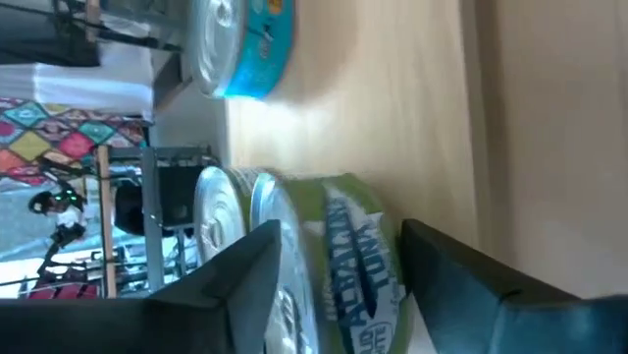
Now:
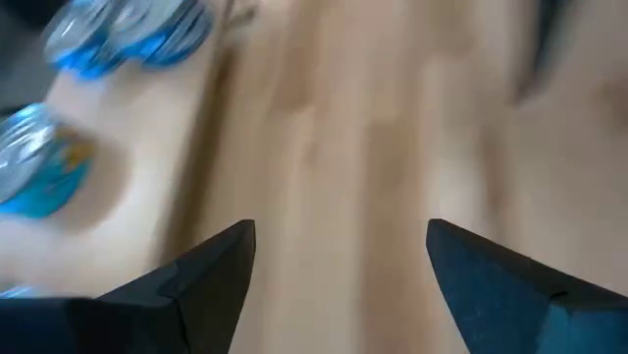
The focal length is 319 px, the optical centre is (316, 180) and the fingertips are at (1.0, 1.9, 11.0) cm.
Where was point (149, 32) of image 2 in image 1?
out of view
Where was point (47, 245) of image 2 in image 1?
[293, 121]
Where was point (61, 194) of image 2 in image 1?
[278, 56]
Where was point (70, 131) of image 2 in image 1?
out of view
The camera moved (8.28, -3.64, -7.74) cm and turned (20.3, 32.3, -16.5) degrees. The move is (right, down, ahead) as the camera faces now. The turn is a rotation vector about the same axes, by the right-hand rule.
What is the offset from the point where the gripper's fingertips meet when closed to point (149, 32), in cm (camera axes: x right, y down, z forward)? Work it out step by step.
Match in image 1: out of view, so can't triangulate
Estimated depth ≈ 24.0 cm
Right of the camera ≈ -12.7 cm
Down from the camera ≈ -11.2 cm
From the fingertips = (right, down, depth) − fingertips = (-12.7, -11.2, 24.0) − (1.0, 1.9, 11.0) = (-13.7, -13.1, 13.0) cm
Between the fingers? no
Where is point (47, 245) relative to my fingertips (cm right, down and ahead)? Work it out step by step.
Match in image 1: (293, 121)
Lens distortion: small
With the camera's turn undone = (293, 121) rotated by (-20.3, -32.3, 16.5) degrees = (88, 201)
Parallax in y = 201 − 245 = -44 px
Pixels from centre = 201 − 180 = 21 px
Depth = (focal length × move down − pixels from centre × move ahead) / parallax = (319 × (-3.64) − 21 × (-7.74)) / (-44) = (-1161.16 − (-162.54)) / (-44) = -998.62 / (-44) = 22.7 cm
Right of the camera ≈ -19.4 cm
Down from the camera ≈ 4.7 cm
From the fingertips = (right, down, depth) − fingertips = (-19.4, 4.7, 22.7) − (1.0, 1.9, 11.0) = (-20.4, 2.8, 11.7) cm
Between the fingers? no
